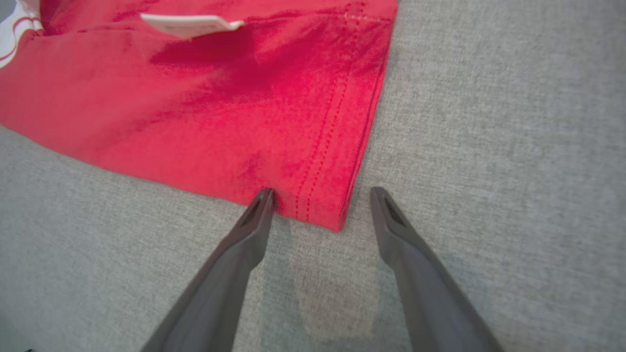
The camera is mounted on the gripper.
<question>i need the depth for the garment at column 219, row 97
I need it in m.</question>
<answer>0.121 m</answer>
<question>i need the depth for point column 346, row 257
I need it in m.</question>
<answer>0.091 m</answer>
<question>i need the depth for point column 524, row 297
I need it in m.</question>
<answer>0.075 m</answer>
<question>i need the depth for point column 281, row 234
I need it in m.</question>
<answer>0.100 m</answer>
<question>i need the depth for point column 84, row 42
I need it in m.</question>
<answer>0.154 m</answer>
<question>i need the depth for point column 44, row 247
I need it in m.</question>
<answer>0.143 m</answer>
